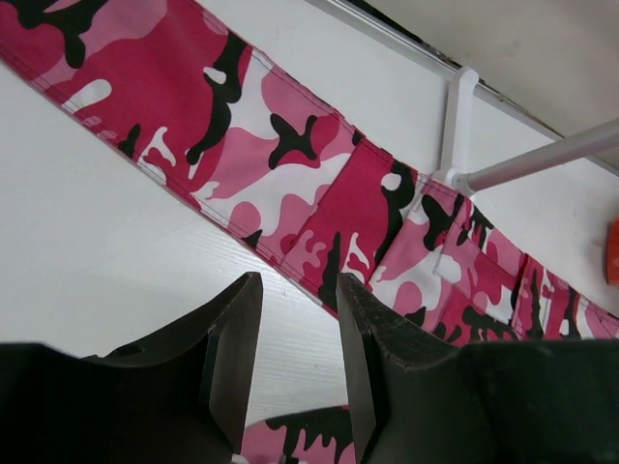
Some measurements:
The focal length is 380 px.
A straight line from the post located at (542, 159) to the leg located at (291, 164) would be 25.3 cm long.
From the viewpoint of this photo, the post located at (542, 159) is 37.2 cm away.
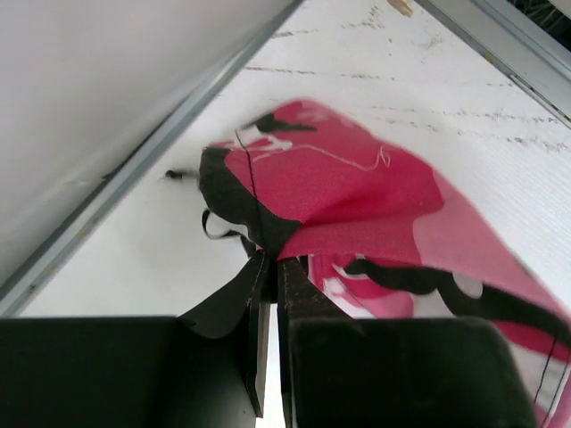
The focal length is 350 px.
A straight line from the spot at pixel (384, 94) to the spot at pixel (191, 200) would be 17.5 cm long.
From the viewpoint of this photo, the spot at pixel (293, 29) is 28.2 cm away.
